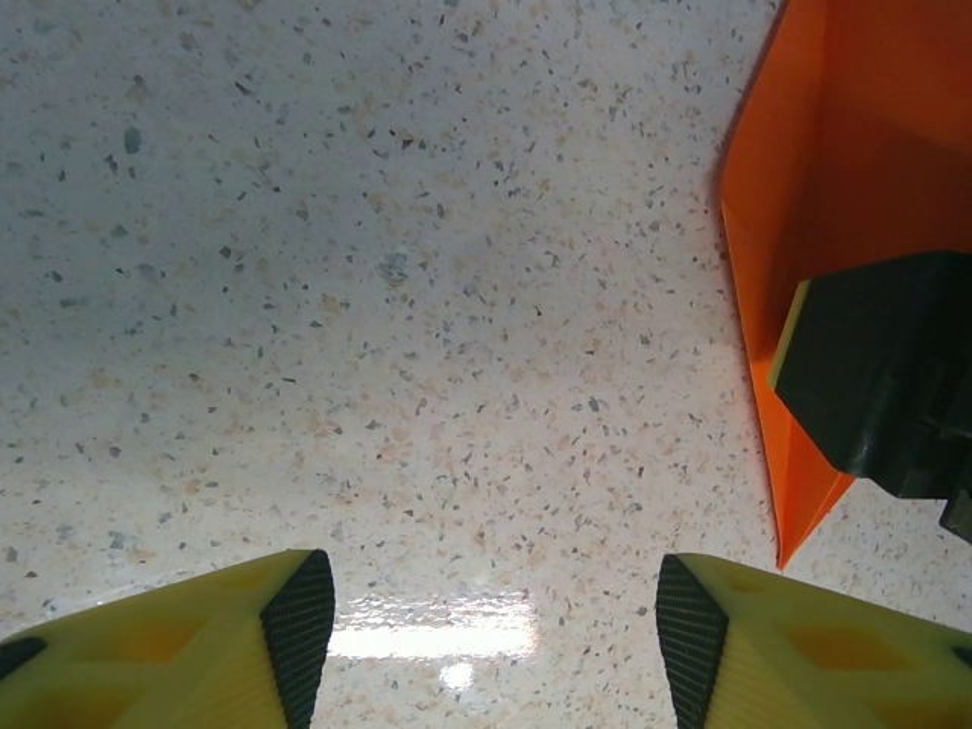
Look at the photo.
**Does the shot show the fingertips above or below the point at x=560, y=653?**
Above.

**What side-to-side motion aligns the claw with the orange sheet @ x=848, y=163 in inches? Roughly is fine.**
5 in to the right.

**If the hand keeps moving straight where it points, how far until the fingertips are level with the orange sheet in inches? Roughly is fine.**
Approx. 5 in.

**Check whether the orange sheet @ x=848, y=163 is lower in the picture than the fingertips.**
No.

